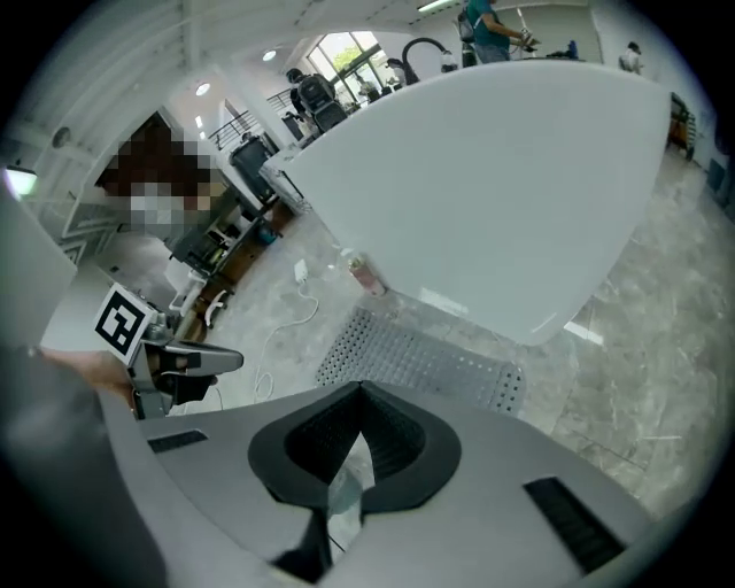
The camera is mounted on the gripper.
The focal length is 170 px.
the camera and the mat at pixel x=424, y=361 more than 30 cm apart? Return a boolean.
true
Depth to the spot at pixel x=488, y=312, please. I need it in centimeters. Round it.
about 41 cm
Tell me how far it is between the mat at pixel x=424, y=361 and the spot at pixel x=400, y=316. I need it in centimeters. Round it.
about 19 cm
